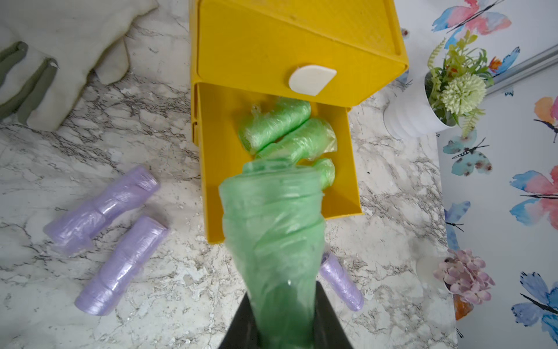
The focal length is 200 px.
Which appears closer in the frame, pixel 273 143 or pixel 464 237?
pixel 273 143

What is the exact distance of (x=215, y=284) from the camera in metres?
0.283

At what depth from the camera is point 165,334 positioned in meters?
0.249

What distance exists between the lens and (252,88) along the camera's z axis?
198mm

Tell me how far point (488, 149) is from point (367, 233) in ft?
1.418

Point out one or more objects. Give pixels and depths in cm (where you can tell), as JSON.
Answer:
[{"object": "open bottom drawer", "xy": [352, 181], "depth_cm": 26.4}, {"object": "green roll", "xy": [273, 236]}]

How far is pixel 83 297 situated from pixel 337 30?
0.345 m

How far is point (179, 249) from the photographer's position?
274 millimetres

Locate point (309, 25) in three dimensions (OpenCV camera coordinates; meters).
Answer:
(0.020, -0.105, 0.144)

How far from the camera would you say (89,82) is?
0.871ft

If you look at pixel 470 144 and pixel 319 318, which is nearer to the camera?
pixel 319 318

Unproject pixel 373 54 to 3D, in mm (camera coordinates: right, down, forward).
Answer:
(82, -104, 175)

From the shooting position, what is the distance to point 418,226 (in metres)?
0.500

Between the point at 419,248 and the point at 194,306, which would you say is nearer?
the point at 194,306

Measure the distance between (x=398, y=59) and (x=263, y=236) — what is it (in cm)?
20.9

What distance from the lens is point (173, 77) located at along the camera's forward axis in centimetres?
31.5

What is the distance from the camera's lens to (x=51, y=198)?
0.229 metres

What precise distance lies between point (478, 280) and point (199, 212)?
0.523 m
